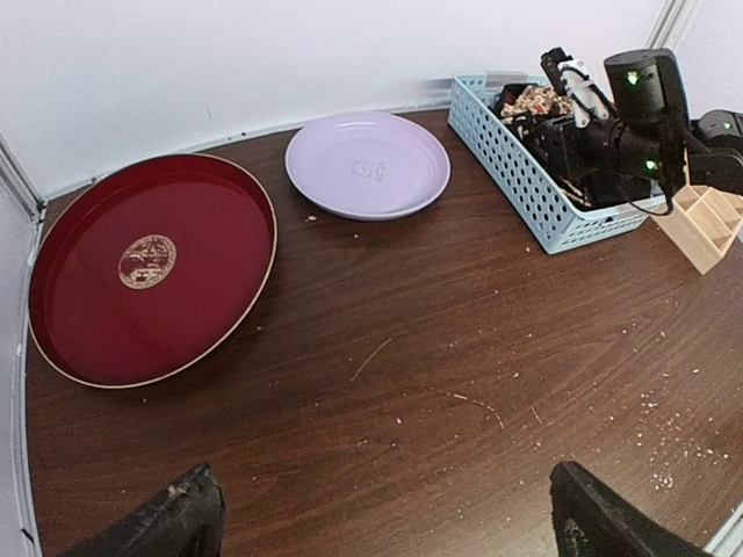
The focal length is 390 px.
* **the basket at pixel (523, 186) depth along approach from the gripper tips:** 38.5 cm.
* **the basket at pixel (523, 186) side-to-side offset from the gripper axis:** Right: 16.0 cm.
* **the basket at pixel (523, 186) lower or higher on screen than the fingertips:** Higher.
